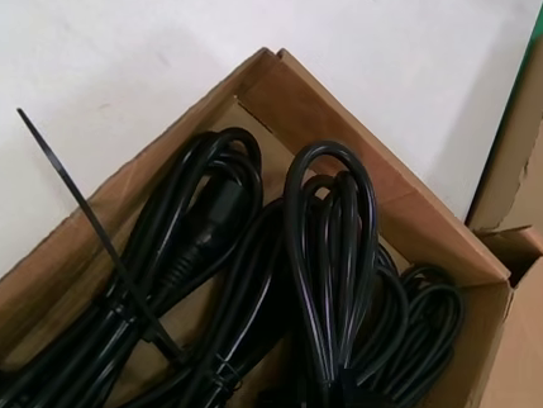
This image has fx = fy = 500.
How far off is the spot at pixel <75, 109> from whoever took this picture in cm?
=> 23.7 cm
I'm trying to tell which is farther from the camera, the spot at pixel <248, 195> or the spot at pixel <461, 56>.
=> the spot at pixel <461, 56>
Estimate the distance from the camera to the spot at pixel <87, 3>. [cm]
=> 25.1 cm
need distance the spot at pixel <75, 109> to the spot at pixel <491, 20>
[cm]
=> 35.2 cm
